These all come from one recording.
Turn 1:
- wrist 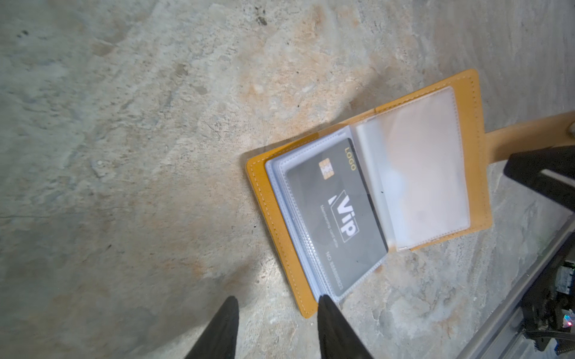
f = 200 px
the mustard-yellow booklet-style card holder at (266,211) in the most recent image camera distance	0.120 m
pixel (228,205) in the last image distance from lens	0.120 m
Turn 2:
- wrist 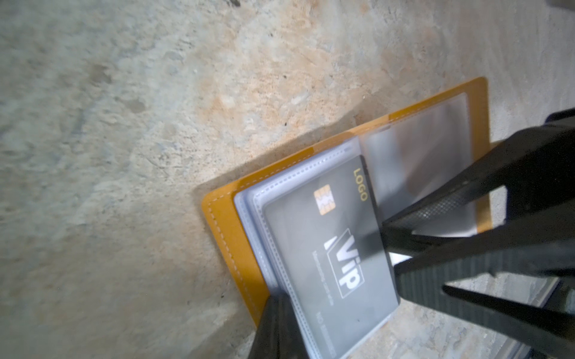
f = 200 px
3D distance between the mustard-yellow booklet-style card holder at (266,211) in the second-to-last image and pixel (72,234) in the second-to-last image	0.093 m
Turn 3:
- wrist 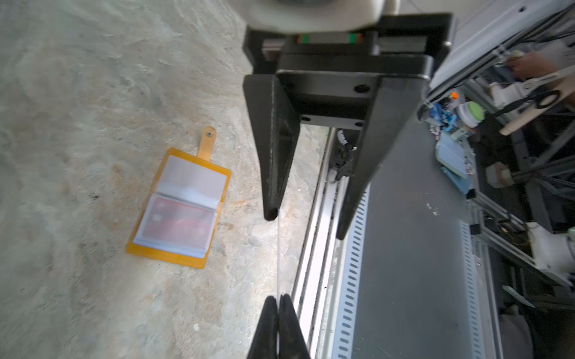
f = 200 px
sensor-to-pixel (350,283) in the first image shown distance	0.138 m
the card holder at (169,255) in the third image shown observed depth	0.286 m
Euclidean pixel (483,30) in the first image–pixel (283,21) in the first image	0.255 m
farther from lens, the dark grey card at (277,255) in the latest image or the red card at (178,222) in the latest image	the dark grey card
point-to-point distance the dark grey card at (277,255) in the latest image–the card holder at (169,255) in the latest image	0.167 m
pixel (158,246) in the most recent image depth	0.280 m
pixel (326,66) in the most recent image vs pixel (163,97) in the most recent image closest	pixel (326,66) in the most recent image
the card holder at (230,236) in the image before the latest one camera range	0.084 m
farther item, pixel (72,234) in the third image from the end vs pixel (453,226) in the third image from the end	pixel (453,226) in the third image from the end
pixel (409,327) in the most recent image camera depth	0.410 m
